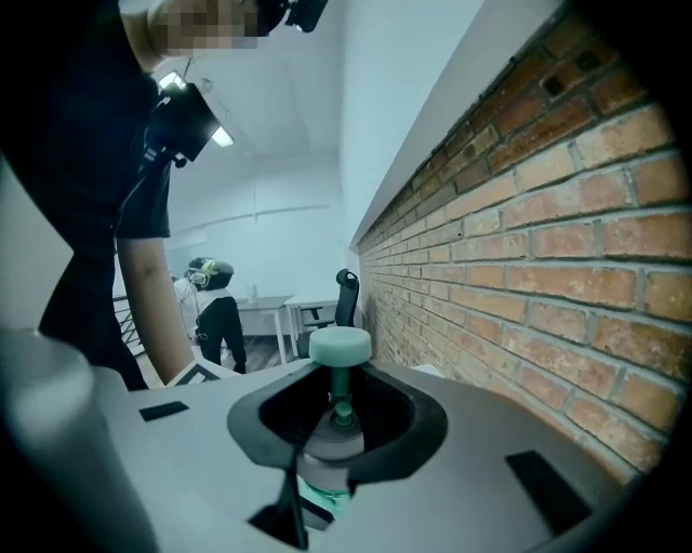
How far away from the viewer does the point at column 381, row 332 sit?
Options: 20 ft | 4 ft | 9 ft | 43 ft
-> 4 ft
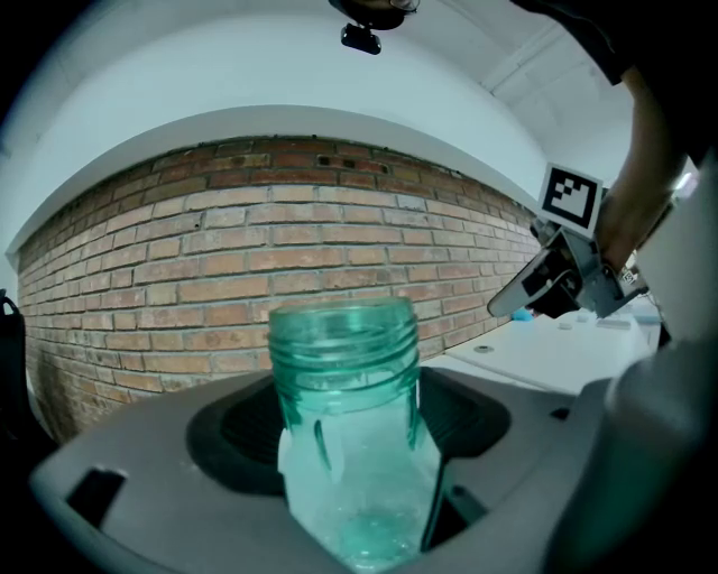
How far away from the viewer does the point at column 516, row 321 sit?
Options: 4 ft | 8 ft | 2 ft | 16 ft
-> 2 ft
